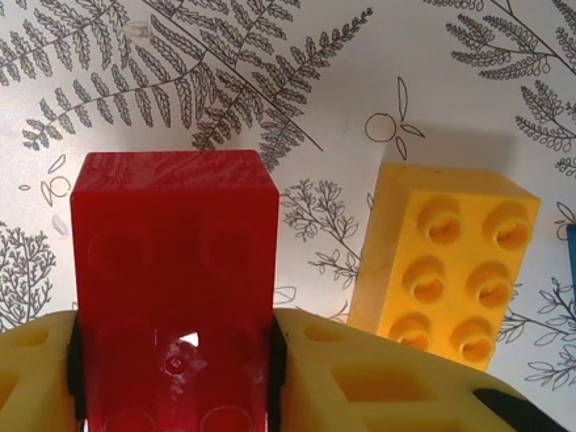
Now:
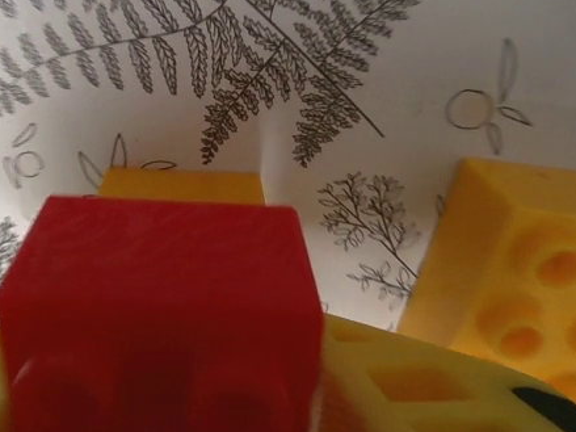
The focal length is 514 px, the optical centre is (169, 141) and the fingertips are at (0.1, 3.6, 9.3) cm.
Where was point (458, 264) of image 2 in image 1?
[387, 245]
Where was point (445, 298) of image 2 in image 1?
[379, 270]
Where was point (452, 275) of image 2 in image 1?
[384, 254]
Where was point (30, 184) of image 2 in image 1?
[60, 202]
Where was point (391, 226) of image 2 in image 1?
[336, 220]
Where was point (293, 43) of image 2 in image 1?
[252, 86]
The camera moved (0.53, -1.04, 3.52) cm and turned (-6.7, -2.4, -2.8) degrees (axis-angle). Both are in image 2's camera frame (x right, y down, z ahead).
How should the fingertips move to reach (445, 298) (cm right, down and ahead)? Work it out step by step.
Same point in image 1: (379, 270)
Lens distortion: small
Without the rotation = (379, 270) rotated by (6.7, 2.4, 2.8) degrees = (394, 220)
Shift in y = 220 - 298 = -78 px
Pixels from centre = 220 - 141 = 79 px
Depth = (focal length * move down - pixels from centre * move ahead) / shift = (514 * (-1.04) - 79 * 3.52) / (-78) = (-534.56 - 278.08) / (-78) = -812.64 / (-78) = 10.4 cm
Right of the camera = (x - centre x) * depth / focal length = (445 - 169) * 10.4 / 514 = 5.6 cm
Down from the camera = (y - centre y) * depth / focal length = (298 - 141) * 10.4 / 514 = 3.2 cm
Offset = (right, down, depth) - fingertips = (5.6, 3.2, 10.4) - (0.1, 3.6, 9.3) = (5.5, -0.4, 1.1) cm
Would closing now pinch that exact spot? no
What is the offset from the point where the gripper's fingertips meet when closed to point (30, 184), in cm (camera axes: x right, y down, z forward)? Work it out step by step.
Same point in image 1: (60, 202)
Lens distortion: small
Without the rotation = (60, 202) rotated by (6.7, 2.4, 2.8) degrees = (82, 137)
Shift in x = 82 - 30 = 52 px
Pixels from centre = 82 - 169 = -87 px
Depth = (focal length * move right - pixels from centre * move ahead) / shift = (514 * 0.53 - (-87) * 3.52) / 52 = (272.42 - (-306.24)) / 52 = 578.66 / 52 = 11.1 cm
Right of the camera = (x - centre x) * depth / focal length = (30 - 169) * 11.1 / 514 = -3.0 cm
Down from the camera = (y - centre y) * depth / focal length = (184 - 141) * 11.1 / 514 = 0.9 cm
Offset = (right, down, depth) - fingertips = (-3.0, 0.9, 11.1) - (0.1, 3.6, 9.3) = (-3.1, -2.7, 1.8) cm
Would closing now pinch that exact spot? no
